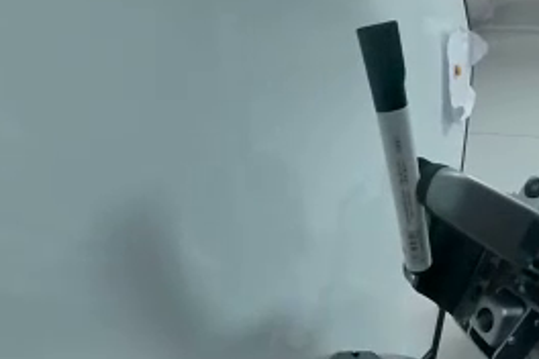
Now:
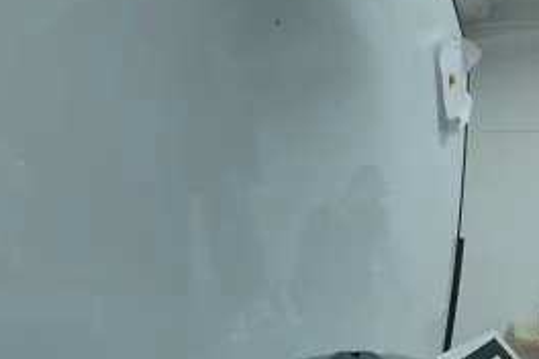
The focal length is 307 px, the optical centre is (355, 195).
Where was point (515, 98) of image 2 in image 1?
[516, 102]
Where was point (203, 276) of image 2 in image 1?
[188, 231]
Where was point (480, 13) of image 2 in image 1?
[486, 15]
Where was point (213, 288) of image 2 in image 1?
[199, 246]
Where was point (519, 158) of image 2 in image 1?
[516, 161]
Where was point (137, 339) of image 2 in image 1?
[109, 294]
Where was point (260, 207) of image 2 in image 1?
[257, 164]
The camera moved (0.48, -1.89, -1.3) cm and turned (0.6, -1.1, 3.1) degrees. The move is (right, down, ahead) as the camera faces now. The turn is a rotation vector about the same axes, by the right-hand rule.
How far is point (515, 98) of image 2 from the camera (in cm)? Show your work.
Same point in image 1: (516, 102)
Lens distortion: too large to triangulate
Depth ≈ 220.1 cm
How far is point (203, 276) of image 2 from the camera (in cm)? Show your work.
Same point in image 1: (188, 231)
Lens distortion: too large to triangulate
Depth ≈ 14.0 cm
